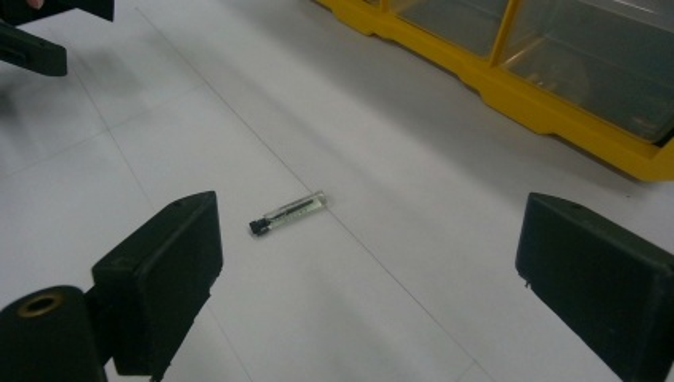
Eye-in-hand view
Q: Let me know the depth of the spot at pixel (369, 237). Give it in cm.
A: 21.7 centimetres.
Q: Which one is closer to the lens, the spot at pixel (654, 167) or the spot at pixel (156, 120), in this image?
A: The spot at pixel (654, 167).
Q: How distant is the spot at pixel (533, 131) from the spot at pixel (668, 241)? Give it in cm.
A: 10.4 centimetres.
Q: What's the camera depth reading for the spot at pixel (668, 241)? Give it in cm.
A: 20.3 centimetres.
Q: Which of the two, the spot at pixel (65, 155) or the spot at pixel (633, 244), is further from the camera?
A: The spot at pixel (65, 155).
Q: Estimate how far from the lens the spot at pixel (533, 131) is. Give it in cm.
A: 25.7 centimetres.
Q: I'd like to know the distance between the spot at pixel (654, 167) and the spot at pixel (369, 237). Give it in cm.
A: 17.6 centimetres.
